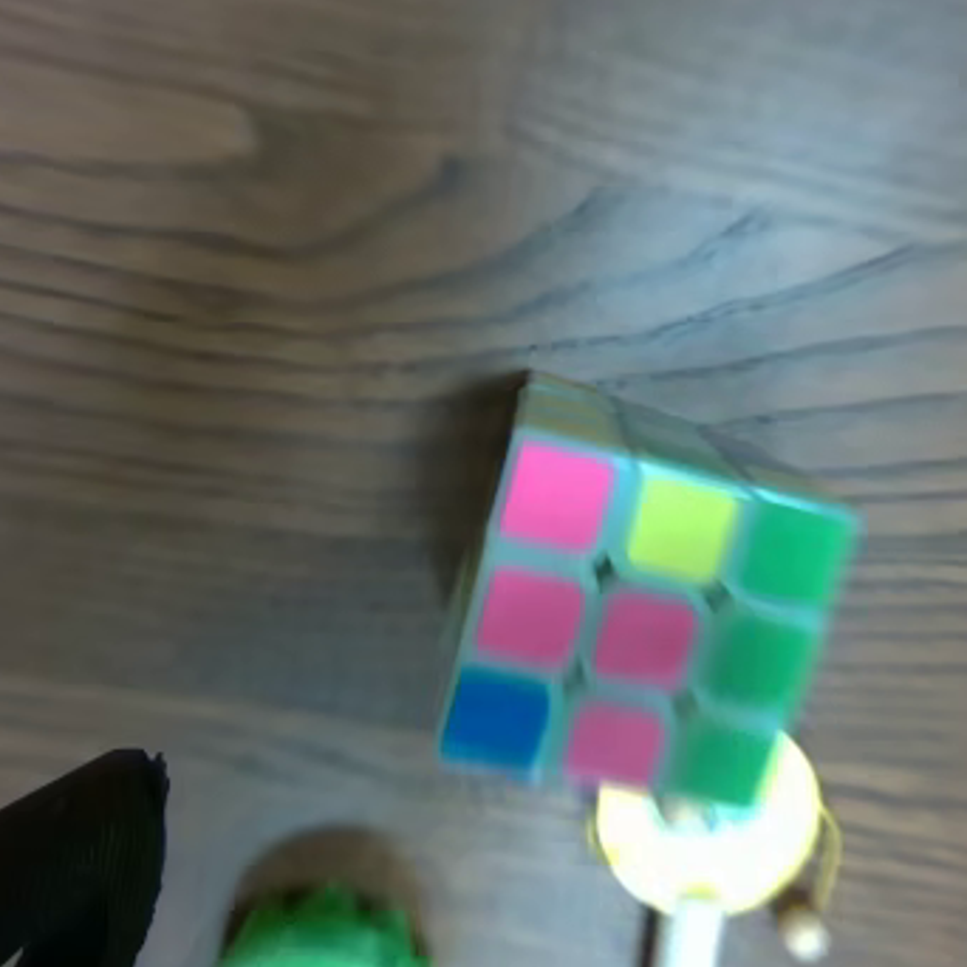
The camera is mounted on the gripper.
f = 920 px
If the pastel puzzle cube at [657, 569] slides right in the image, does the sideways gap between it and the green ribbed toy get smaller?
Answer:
No.
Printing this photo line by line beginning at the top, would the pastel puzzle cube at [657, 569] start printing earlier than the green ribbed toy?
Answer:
Yes.
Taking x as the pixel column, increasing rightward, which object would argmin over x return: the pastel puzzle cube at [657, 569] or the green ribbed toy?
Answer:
The green ribbed toy.
